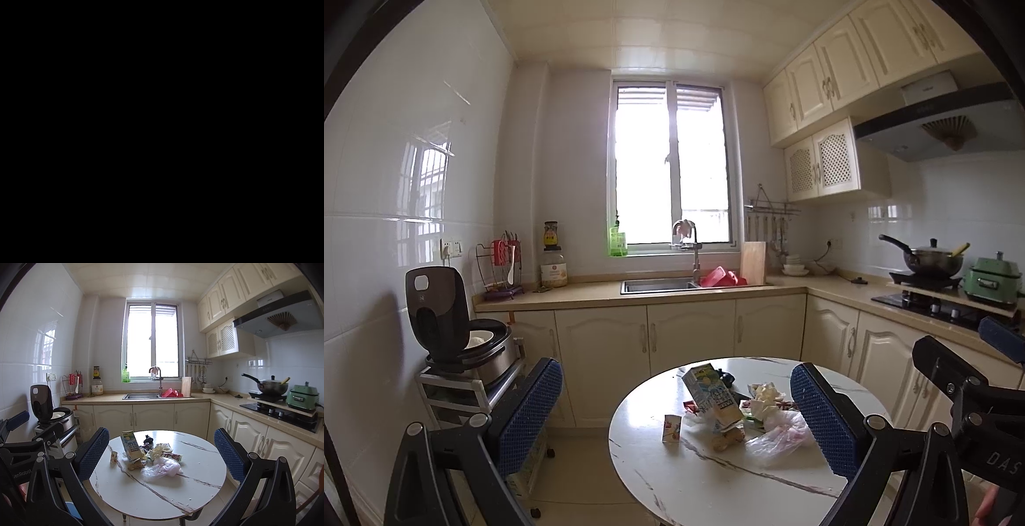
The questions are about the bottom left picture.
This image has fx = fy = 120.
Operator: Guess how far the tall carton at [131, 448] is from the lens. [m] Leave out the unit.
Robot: 0.43
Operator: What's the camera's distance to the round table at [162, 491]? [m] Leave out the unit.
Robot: 0.30
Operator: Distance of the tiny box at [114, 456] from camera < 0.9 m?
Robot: yes
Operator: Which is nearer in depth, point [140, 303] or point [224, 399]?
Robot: point [224, 399]
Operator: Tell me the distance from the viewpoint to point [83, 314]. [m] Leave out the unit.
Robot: 1.35
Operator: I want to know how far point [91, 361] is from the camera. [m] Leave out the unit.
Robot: 1.57
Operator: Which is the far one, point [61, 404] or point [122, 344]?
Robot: point [122, 344]
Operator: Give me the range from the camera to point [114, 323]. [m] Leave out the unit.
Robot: 1.63
